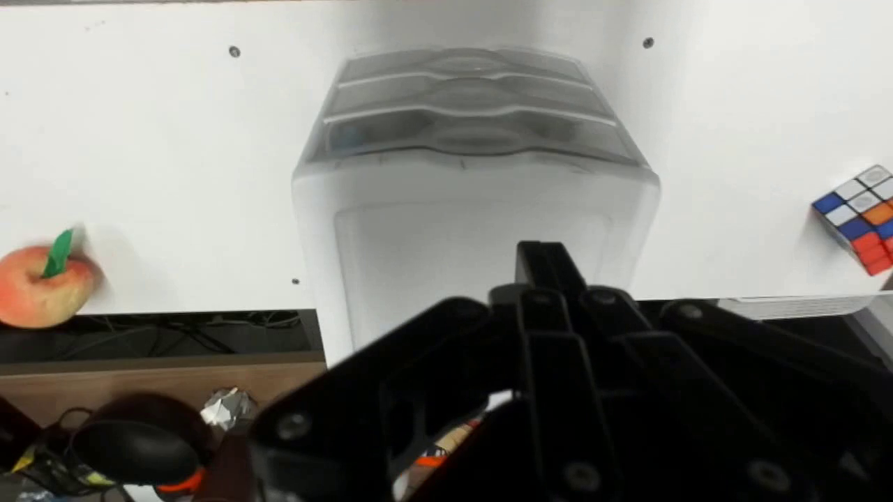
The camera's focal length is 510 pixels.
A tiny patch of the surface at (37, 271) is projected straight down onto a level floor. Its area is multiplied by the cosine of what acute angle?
79 degrees
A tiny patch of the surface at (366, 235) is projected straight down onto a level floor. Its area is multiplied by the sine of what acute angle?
88 degrees
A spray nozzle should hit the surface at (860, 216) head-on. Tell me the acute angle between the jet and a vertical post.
71 degrees
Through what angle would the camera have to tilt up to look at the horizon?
51 degrees
